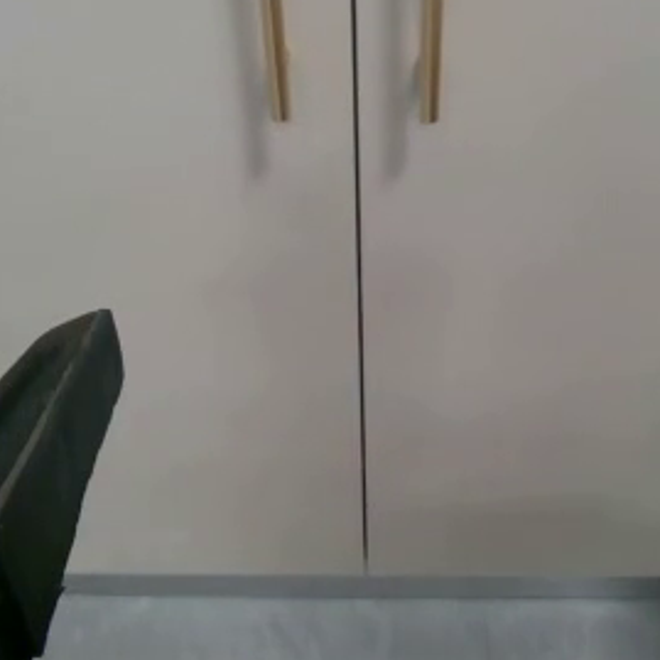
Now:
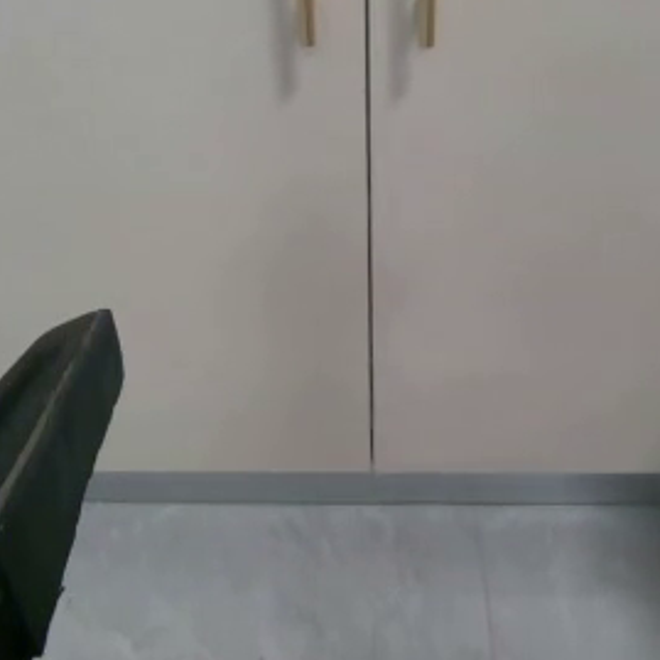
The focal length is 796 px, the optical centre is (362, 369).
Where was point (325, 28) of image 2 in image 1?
[303, 94]
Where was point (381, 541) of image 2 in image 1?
[376, 644]
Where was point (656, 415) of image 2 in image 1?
out of view
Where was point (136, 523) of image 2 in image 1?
[102, 623]
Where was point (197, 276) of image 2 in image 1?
[157, 372]
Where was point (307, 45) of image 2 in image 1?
[280, 114]
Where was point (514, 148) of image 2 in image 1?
[534, 232]
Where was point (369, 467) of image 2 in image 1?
[361, 567]
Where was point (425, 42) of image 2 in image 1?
[428, 117]
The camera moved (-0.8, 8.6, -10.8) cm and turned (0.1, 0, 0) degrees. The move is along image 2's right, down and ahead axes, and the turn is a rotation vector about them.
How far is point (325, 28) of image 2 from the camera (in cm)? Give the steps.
Same point in image 1: (303, 94)
Lens distortion: small
Corrected for the turn = (303, 94) rotated by (-0.1, 0, 0) degrees = (303, 96)
Parallax in y = 96 − 28 = 68 px
Pixels from centre = 96 − 369 = -273 px
Depth = (focal length × move down − pixels from centre × move ahead) / parallax = (796 × 8.6 − (-273) × (-10.8)) / 68 = (6845.6 − 2948.4) / 68 = 3897.2 / 68 = 57.3 cm
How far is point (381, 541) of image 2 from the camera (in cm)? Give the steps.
Same point in image 1: (376, 644)
Lens distortion: small
Corrected for the turn = (376, 644) rotated by (-0.1, 0, 0) degrees = (376, 646)
Parallax in y = 646 − 541 = 105 px
Pixels from centre = 646 − 369 = 277 px
Depth = (focal length × move down − pixels from centre × move ahead) / parallax = (796 × 8.6 − 277 × (-10.8)) / 105 = (6845.6 − (-2991.6)) / 105 = 9837.2 / 105 = 93.7 cm
